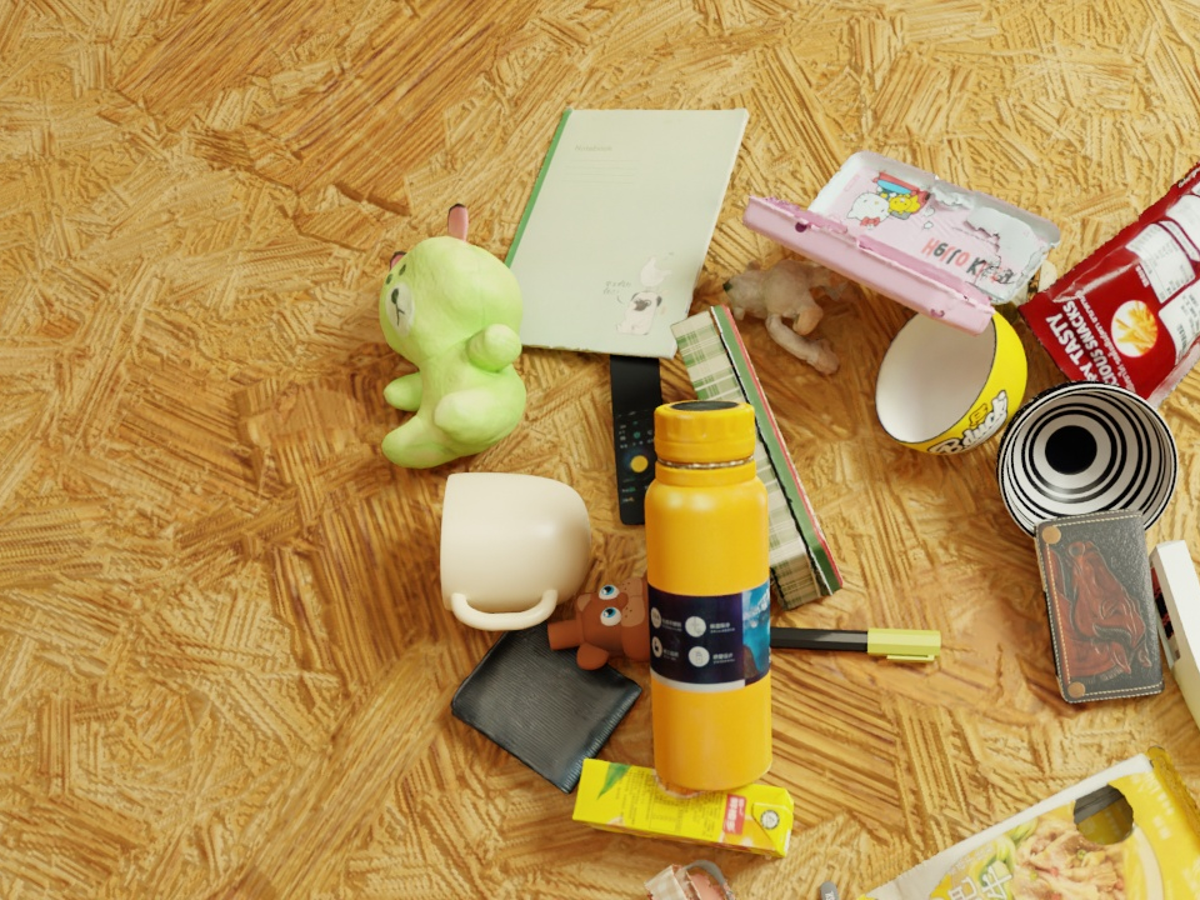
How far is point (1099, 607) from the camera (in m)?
0.76
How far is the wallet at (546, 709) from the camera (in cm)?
80.3
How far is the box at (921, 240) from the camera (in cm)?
83.0
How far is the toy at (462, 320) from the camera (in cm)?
89.3
